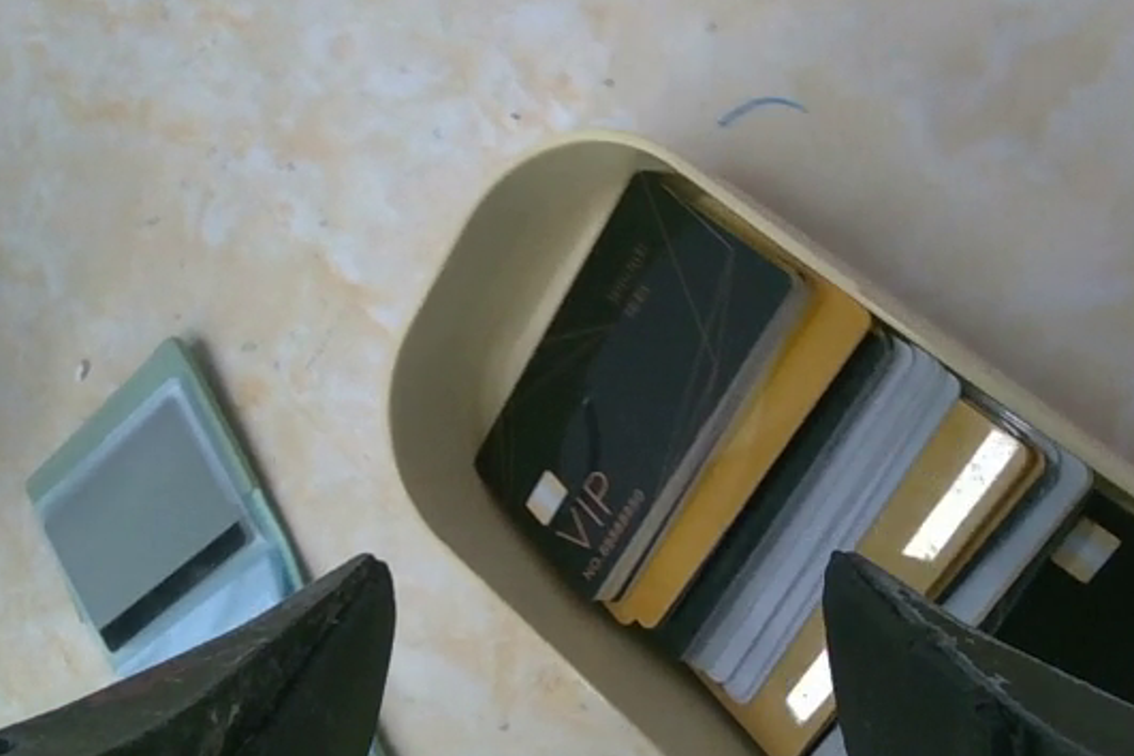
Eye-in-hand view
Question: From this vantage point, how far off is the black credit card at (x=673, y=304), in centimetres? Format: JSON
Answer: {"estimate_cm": 19.0}

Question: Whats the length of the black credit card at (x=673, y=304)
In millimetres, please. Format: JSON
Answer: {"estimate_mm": 82}

